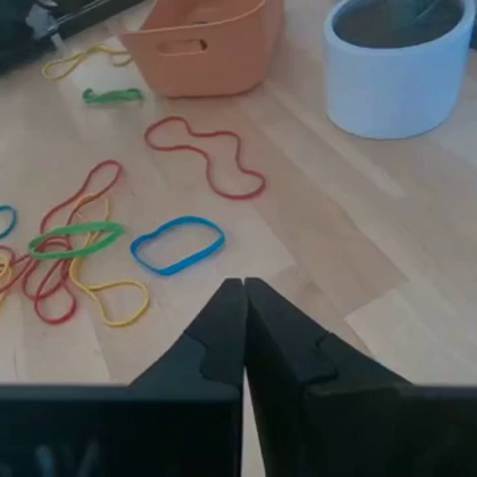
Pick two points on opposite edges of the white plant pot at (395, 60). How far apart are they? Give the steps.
Real size ≈ 9.4 cm
Opposite edges: (325, 69), (464, 69)
Apparent size = 464 − 325 = 139 px
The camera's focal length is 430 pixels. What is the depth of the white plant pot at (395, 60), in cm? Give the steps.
Depth = focal length × real size ÷ apparent size = 430 × 9.4 ÷ 139 = 29.1 cm
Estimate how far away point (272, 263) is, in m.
0.287
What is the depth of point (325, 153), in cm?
33.6
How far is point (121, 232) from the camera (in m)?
0.338
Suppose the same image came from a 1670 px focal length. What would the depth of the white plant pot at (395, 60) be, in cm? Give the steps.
Depth = focal length × real size ÷ apparent size = 1670 × 9.4 ÷ 139 = 112.9 cm
